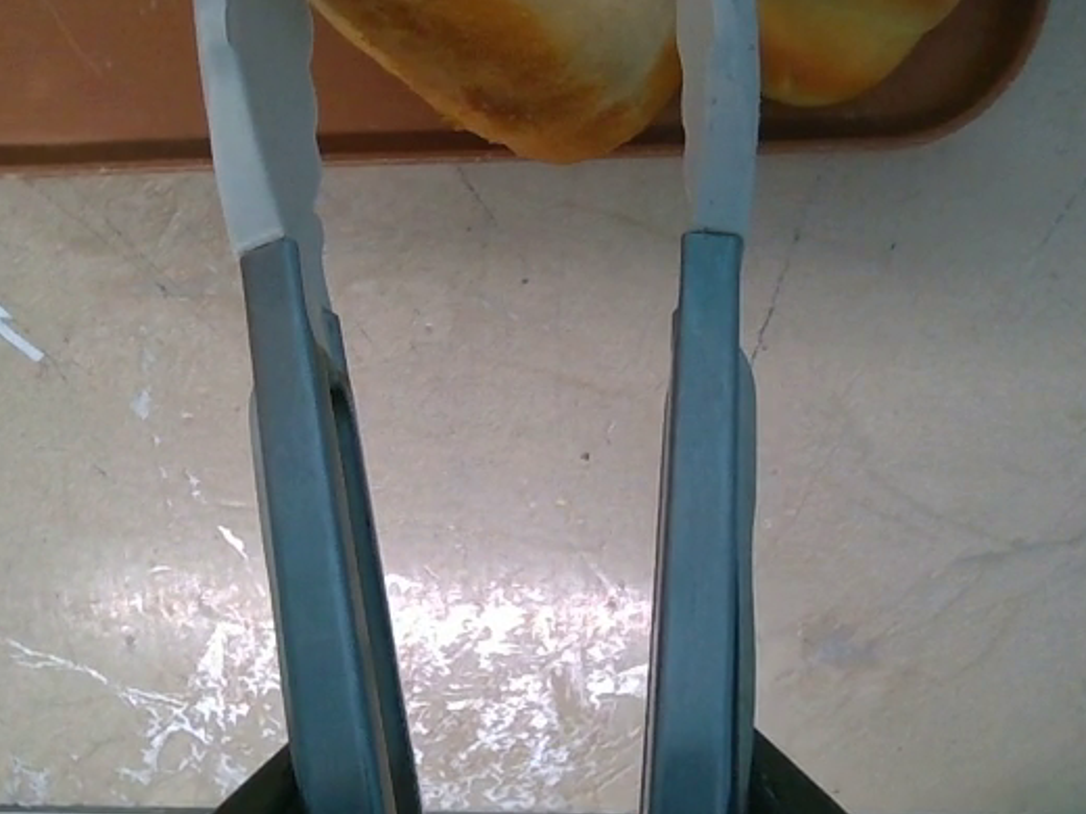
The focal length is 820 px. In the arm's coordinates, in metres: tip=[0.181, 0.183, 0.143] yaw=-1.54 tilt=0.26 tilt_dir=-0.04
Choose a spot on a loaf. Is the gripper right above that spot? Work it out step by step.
Loaf: pixel (518, 59)
Where the gripper would land: (520, 493)
Error right in the picture ≈ 0.001 m
Error up in the picture ≈ 0.102 m
Picture right, in the arm's axes = (cos(yaw), sin(yaw)) = (cos(-1.54), sin(-1.54)) = (0.031, -1.000)
Picture up, in the arm's axes = (-sin(yaw), cos(yaw)) = (1.000, 0.031)
Move = error right × picture right + error up × picture up = 0.001 × (0.031, -1.000) + 0.102 × (1.000, 0.031) = (0.102, 0.002) m
Goal = tip + move = (0.181, 0.183) + (0.102, 0.002) = (0.283, 0.185) m
Distance to move = √(0.102² + 0.002²) = 0.102 m
Lined up (within 0.02 m)? 0.102 ≥ 0.02, so no
